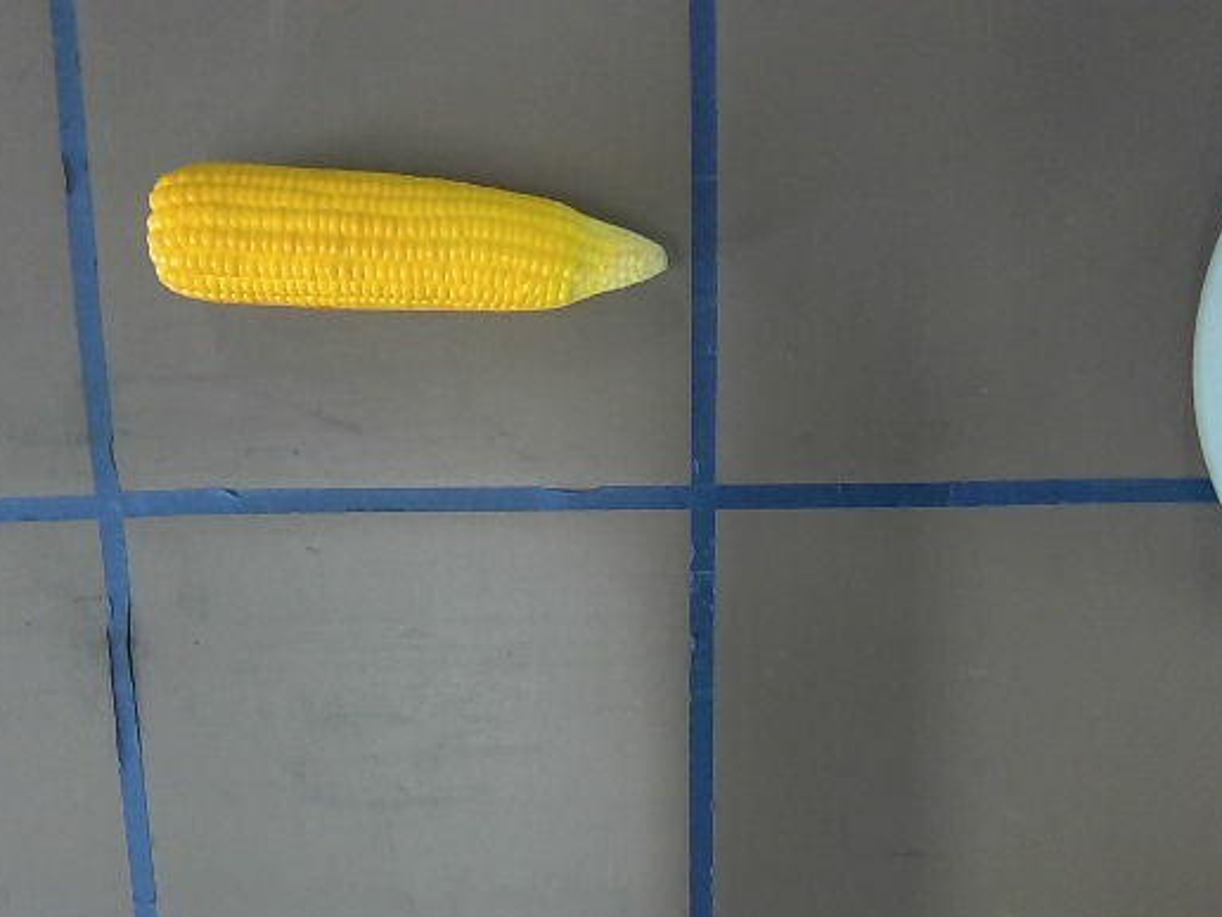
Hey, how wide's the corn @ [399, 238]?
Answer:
4.6cm, roughly.
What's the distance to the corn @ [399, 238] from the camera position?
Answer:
Looks like 37.6cm.
